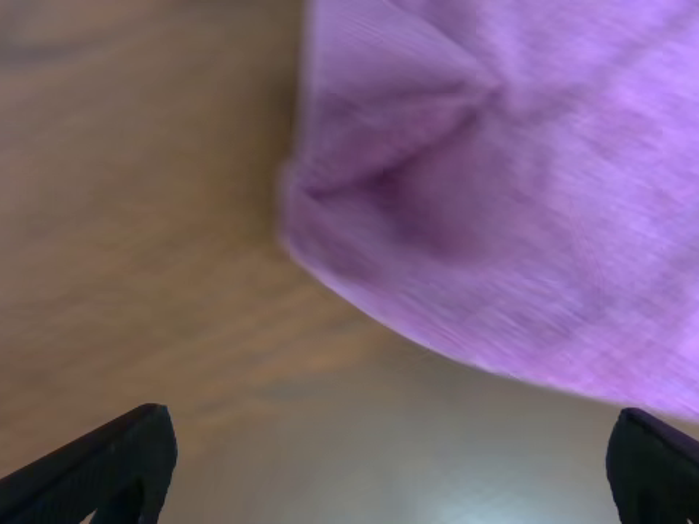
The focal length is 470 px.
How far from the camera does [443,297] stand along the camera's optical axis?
208 millimetres

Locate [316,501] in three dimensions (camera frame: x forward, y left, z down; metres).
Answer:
(0.221, 0.015, 0.112)

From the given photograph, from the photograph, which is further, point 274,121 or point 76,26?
point 76,26

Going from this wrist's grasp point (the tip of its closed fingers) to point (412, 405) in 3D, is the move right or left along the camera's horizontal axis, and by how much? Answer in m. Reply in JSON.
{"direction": "right", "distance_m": 0.023}

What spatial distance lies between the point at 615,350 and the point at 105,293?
0.244 metres

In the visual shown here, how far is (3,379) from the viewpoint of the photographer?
9.91 inches

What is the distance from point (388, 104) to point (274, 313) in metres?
0.113

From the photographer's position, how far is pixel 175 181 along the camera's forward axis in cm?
24.8

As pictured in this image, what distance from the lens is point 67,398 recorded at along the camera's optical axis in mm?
245

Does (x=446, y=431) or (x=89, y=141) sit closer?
(x=446, y=431)

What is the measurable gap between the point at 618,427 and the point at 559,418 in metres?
0.132

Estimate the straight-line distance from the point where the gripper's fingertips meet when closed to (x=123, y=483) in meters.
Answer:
0.047

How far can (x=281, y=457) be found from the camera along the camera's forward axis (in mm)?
226

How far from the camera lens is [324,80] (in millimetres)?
235

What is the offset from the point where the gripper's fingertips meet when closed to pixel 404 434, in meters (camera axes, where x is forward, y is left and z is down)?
(0.123, -0.019, 0.046)

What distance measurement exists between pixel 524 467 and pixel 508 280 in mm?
86

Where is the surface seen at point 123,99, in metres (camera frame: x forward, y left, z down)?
(0.257, 0.119, -0.086)

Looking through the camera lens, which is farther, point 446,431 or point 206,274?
point 206,274

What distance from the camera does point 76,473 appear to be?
0.071 meters

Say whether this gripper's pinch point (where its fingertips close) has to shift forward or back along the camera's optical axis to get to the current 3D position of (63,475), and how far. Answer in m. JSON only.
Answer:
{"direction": "back", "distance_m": 0.026}

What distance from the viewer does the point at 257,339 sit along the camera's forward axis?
0.233 metres

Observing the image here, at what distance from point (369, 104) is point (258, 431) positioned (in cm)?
16.3

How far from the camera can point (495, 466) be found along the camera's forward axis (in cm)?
21.0

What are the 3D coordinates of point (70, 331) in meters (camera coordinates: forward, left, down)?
(0.249, 0.140, 0.035)

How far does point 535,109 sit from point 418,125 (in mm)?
56
